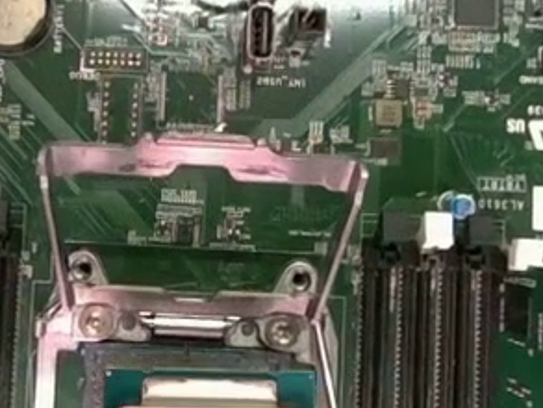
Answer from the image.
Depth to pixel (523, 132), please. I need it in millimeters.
202

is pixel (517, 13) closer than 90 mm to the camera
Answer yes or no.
No

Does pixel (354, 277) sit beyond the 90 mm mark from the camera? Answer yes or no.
Yes

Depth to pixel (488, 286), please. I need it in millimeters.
195

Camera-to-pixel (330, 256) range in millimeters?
194

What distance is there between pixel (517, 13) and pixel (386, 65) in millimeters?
38

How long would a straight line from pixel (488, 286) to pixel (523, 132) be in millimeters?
42

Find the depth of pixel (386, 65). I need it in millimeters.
198

